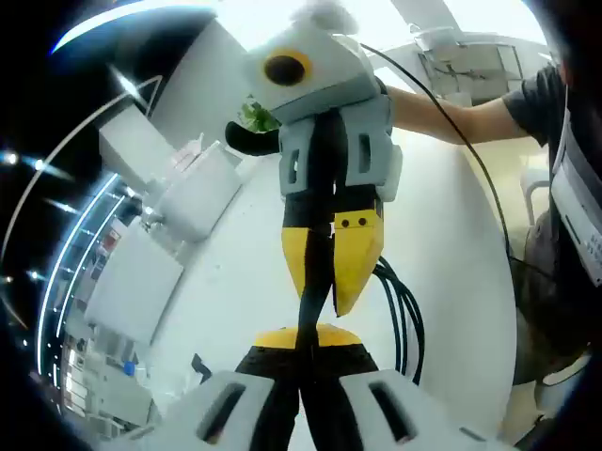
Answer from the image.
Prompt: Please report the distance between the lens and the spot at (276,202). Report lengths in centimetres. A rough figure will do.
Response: The depth is 56 centimetres.

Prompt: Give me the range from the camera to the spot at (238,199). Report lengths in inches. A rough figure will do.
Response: Its depth is about 31 inches.

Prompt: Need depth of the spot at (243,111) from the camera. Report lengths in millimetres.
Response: Close to 811 millimetres.

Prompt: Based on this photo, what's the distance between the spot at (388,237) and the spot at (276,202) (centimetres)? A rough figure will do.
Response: Close to 36 centimetres.

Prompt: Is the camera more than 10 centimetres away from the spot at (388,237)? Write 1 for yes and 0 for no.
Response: 1

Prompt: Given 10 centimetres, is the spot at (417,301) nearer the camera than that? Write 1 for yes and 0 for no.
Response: 0

